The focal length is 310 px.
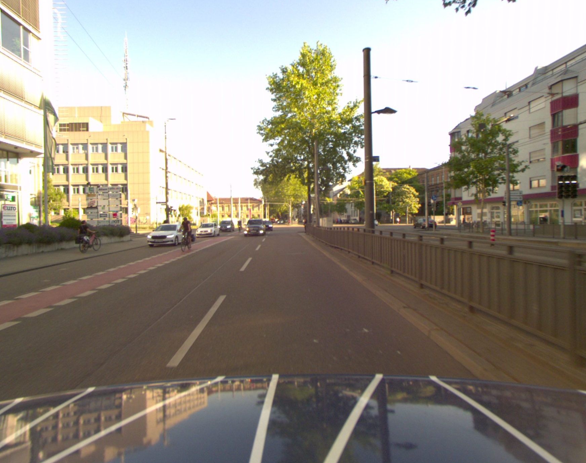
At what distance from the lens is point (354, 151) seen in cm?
2592

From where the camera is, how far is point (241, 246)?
18.0m

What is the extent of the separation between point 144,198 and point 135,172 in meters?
12.0

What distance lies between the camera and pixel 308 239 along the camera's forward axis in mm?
23166

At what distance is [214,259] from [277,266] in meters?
3.58

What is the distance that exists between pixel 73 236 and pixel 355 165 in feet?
70.0

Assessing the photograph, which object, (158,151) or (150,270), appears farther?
(158,151)

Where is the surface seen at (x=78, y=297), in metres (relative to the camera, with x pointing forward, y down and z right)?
(6.94, 1.54, -5.04)

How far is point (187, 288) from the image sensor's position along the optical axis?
24.6 ft

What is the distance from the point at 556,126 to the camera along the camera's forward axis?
31.2m

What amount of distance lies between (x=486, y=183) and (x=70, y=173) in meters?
77.3

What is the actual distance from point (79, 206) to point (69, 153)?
11996 mm

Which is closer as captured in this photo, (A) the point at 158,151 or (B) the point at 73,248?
(B) the point at 73,248

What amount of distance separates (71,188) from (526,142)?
81.6 metres

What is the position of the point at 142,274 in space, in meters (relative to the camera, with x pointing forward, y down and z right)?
(9.70, 1.39, -4.92)

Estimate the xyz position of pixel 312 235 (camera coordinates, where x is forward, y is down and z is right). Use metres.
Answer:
(23.20, 0.30, 1.33)

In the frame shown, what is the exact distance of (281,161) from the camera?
25390 mm

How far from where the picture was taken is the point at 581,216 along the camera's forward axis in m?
33.8

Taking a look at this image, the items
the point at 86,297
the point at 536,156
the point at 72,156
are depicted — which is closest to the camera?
the point at 86,297

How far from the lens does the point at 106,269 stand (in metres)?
10.9

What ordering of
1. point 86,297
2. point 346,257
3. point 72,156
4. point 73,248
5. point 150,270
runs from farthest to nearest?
point 72,156
point 73,248
point 346,257
point 150,270
point 86,297

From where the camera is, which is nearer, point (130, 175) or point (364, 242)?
point (364, 242)

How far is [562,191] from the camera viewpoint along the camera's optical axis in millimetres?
18496
